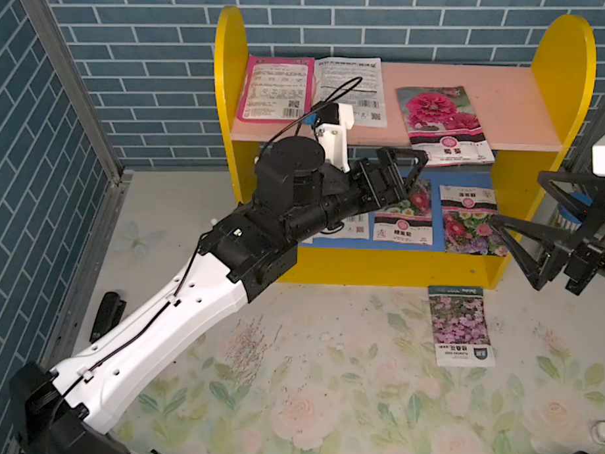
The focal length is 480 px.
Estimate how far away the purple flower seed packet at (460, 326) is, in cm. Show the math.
Real span ≈ 11.0 cm
Opposite edges: (432, 329), (487, 323)
Span in pixels = √((487 − 432)² + (329 − 323)²) = 55 px
Depth = focal length × real span / span in pixels = 480 × 11.0 / 55 = 96.0 cm
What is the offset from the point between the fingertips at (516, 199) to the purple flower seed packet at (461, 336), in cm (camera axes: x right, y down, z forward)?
6.2, 25.5, 43.2
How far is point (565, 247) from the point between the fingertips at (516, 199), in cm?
10.6
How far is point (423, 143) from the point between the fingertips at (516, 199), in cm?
22.0
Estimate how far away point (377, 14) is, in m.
0.952
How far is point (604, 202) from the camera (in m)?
0.494
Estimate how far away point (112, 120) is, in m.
1.159
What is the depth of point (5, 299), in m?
0.849
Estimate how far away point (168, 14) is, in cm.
94.7
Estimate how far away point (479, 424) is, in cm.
84.5
